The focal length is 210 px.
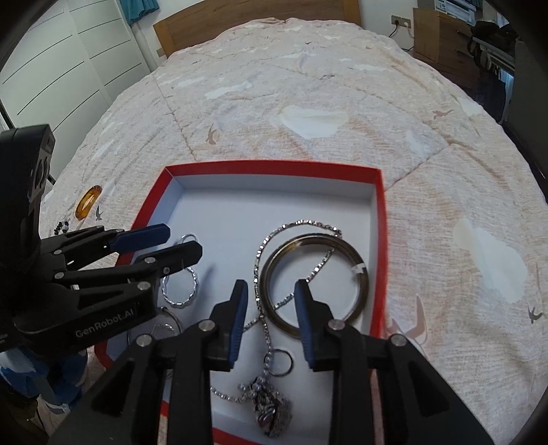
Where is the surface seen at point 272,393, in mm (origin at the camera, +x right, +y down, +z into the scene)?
(1, 106, 107)

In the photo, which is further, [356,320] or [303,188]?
[303,188]

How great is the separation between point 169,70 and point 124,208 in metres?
1.067

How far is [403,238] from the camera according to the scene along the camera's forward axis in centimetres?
14.2

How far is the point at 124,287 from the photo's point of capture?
0.269 feet

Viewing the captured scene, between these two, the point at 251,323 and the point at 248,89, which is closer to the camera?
the point at 251,323

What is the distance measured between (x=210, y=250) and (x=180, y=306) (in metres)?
0.056

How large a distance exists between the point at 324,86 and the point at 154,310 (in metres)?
0.414

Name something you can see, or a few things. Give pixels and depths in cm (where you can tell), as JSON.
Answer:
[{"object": "box", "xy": [376, 239], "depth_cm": 13.3}, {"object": "wooden headboard", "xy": [256, 14]}, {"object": "dark bangle", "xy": [356, 290]}, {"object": "chain", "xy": [260, 253]}]

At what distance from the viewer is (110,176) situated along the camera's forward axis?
0.297m

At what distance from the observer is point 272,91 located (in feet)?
1.098

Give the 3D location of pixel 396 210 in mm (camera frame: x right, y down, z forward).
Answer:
(107, -18, 156)

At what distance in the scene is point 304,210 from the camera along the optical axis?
0.175 metres

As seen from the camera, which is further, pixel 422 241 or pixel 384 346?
pixel 422 241

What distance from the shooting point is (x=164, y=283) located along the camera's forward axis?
17.1 cm

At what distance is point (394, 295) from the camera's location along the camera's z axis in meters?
0.124

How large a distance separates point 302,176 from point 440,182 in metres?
0.143

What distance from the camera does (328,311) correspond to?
0.289 ft
